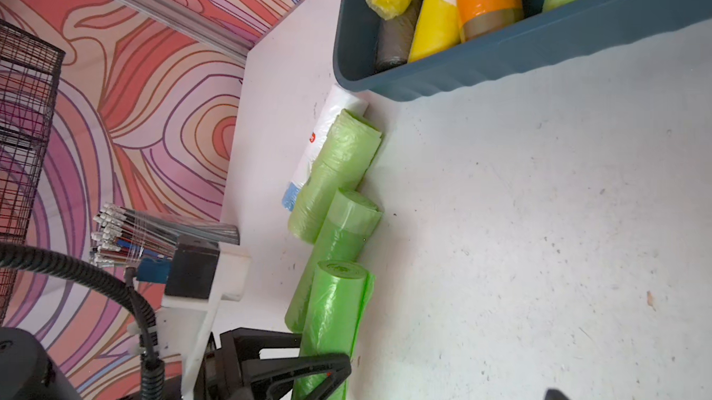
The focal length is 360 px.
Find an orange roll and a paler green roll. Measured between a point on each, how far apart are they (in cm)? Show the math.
Orange roll: pixel (489, 0), depth ≈ 24.5 cm
Paler green roll: pixel (341, 163), depth ≈ 36.3 cm
Offset across the image ≈ 15.1 cm
Depth offset = 36.3 − 24.5 = 11.8 cm
Total distance = √(offset across the image² + depth offset²) = √(15.1² + 11.8²) = 19.2 cm
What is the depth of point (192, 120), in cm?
71.8
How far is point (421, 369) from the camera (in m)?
0.291
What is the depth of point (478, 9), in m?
0.248
